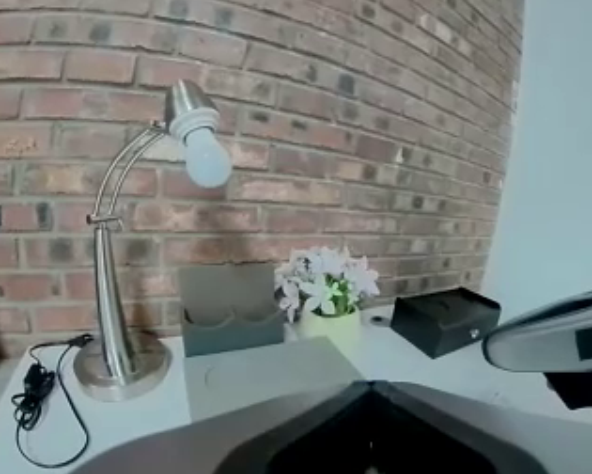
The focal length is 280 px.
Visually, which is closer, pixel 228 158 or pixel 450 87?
pixel 228 158

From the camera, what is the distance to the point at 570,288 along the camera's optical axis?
61.7 cm

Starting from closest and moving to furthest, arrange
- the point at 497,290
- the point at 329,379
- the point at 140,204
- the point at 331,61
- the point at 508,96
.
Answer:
the point at 329,379, the point at 140,204, the point at 331,61, the point at 508,96, the point at 497,290

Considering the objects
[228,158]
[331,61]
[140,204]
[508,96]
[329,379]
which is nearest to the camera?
[228,158]

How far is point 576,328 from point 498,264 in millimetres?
965

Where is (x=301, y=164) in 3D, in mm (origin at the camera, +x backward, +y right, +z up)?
(-560, 9, 143)

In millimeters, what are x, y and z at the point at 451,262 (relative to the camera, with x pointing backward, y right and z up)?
(-818, 498, -81)

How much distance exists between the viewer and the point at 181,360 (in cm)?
47.2

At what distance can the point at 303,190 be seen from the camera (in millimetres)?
576

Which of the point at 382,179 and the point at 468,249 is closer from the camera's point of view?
the point at 382,179

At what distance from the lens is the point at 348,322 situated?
517 mm

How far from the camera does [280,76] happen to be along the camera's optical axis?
502 millimetres

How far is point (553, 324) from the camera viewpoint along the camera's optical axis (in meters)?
0.12

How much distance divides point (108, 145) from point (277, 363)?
1.423 ft

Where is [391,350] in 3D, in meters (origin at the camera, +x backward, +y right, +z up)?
(-0.528, 0.188, -0.234)

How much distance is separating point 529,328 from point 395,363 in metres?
0.41

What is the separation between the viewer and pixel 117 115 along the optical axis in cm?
42.6

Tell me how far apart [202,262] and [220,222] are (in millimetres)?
81

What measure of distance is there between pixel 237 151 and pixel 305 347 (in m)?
0.36

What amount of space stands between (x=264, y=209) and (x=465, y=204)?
2.051 ft

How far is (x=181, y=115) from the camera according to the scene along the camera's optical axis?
0.957 feet

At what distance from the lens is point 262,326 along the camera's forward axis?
456 millimetres

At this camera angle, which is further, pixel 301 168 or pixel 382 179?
pixel 382 179
